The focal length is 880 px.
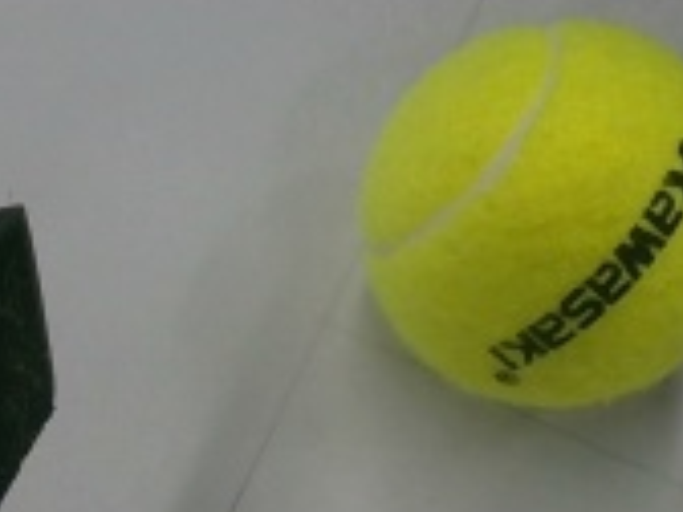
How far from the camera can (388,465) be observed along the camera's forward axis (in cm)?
16.3

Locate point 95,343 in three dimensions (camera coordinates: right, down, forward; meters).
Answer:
(-0.046, 0.017, 0.166)

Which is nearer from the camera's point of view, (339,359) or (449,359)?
(449,359)

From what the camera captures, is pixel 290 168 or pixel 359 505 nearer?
pixel 359 505

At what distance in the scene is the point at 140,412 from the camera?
0.527 feet

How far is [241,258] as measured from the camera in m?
0.180

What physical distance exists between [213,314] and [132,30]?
0.243ft

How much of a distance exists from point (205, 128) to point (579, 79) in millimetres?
92

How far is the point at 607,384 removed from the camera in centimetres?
13.8

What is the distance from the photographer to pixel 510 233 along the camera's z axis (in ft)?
0.419

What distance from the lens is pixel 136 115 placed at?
194 mm

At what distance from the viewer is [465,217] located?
131 millimetres

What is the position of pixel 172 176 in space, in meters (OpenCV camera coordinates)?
(-0.035, -0.016, 0.187)

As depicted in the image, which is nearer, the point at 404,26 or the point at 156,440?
the point at 156,440

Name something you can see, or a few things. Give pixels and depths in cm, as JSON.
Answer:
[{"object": "ball", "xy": [559, 213], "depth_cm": 12.5}]

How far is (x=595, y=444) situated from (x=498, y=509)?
0.083 ft

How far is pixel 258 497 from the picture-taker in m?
0.156
